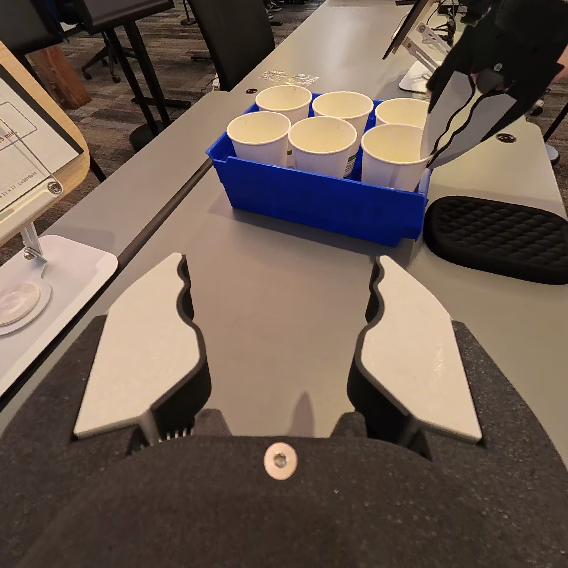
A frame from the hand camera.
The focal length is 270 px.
1. Using depth, how far is point x=414, y=270 from point x=389, y=120? (in mm) Number only.
224
2. I'd like to know which is nearer the camera: point x=414, y=270 or point x=103, y=95.
point x=414, y=270
3. Farther one, point x=297, y=422 or point x=389, y=120?
point x=389, y=120
4. 200 millimeters: is point x=455, y=108 farther than that from the camera?
yes
5. What depth would a depth sensor at the camera report for point x=19, y=533? (in mm) Number only.
46
6. For this image, determine the depth of point x=117, y=408. (in mm) Number only.
62
